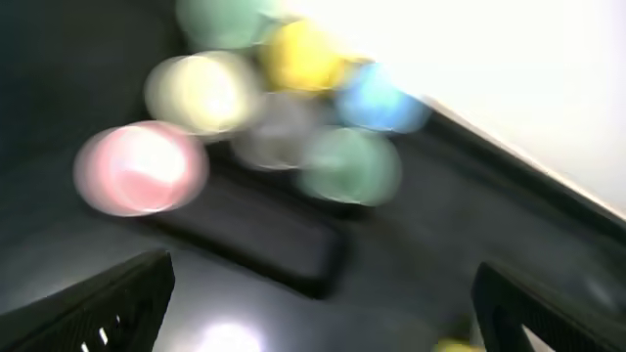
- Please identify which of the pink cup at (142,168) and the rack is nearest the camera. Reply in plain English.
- The pink cup is closer.
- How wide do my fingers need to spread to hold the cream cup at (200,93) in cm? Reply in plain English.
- I'd say 7.6 cm.
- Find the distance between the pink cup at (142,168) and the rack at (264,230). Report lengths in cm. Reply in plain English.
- About 15.2 cm apart.
